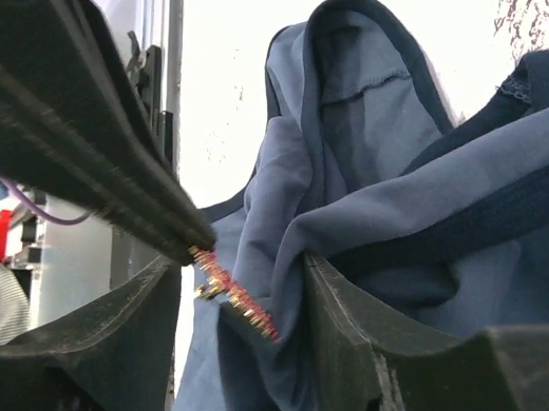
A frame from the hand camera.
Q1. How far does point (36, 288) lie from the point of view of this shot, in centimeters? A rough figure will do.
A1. About 78 cm.

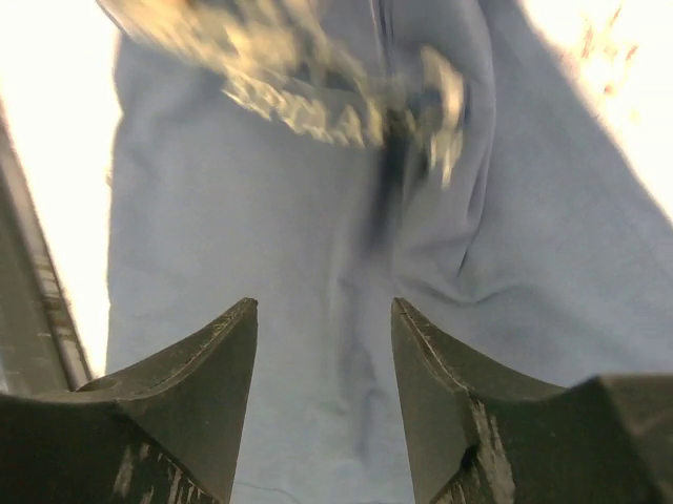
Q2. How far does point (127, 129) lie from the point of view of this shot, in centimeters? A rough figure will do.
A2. About 29 cm.

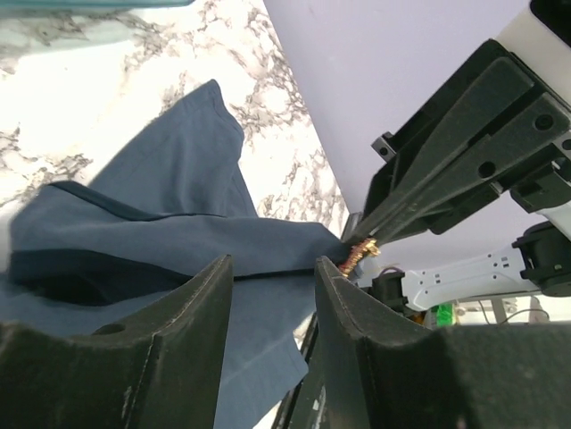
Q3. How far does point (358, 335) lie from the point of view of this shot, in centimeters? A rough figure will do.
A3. About 7 cm.

